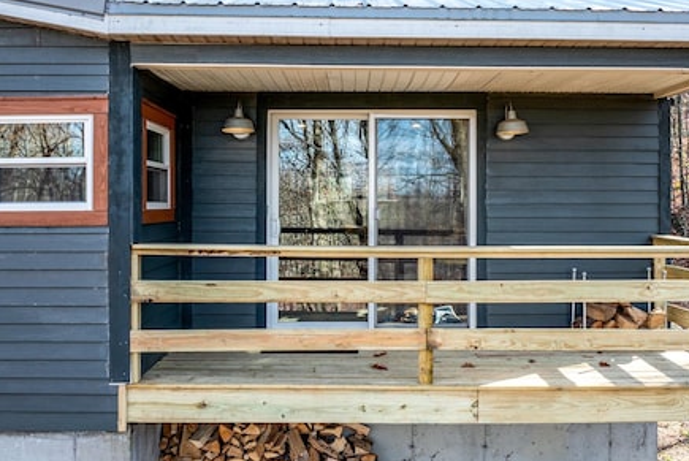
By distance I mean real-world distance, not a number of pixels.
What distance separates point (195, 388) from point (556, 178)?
3537mm

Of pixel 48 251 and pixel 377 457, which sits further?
pixel 377 457

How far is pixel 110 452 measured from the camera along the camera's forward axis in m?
3.74

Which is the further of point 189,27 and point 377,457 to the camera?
point 377,457

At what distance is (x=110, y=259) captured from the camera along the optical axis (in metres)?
3.68

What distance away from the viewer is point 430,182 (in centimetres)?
522

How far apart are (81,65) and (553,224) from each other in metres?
3.99

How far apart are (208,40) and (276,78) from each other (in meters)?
0.92

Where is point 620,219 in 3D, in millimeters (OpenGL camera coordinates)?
(2503, 101, -5082)

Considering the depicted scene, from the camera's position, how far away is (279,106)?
16.8ft

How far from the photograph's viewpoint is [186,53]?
12.1 ft

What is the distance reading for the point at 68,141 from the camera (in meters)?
3.73

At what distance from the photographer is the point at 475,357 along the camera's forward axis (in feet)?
14.7

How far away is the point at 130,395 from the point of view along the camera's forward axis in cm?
370

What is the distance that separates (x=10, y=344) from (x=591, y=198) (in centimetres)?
474

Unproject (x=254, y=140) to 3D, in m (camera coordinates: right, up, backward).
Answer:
(-0.81, 0.82, -5.12)

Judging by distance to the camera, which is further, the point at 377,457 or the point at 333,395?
the point at 377,457

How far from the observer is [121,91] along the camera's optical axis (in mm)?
3698

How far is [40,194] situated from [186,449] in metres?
2.08

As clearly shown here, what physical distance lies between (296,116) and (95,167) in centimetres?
201

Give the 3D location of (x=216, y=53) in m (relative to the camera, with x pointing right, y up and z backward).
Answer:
(-0.83, 1.16, -3.69)
